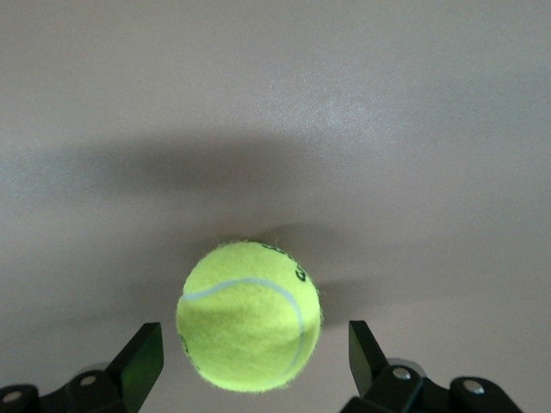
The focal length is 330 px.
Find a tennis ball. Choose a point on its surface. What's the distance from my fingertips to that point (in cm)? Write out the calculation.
Where the fingertips would meet: pixel (255, 329), depth ≈ 16.4 cm
Tennis ball: pixel (250, 311), depth ≈ 13.3 cm
Forward = object depth - fingertip depth = 13.3 - 16.4 = -3.1 cm
Right of the fingertips ≈ 0.0 cm
Down from the fingertips ≈ -1.8 cm
Straight-line distance = √(forward² + right² + down²) = √((-3.1)² + 0.0² + (-1.8)²) = 3.6 cm
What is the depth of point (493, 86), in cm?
17.4
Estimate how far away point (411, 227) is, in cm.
18.6
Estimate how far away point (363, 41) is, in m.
0.169
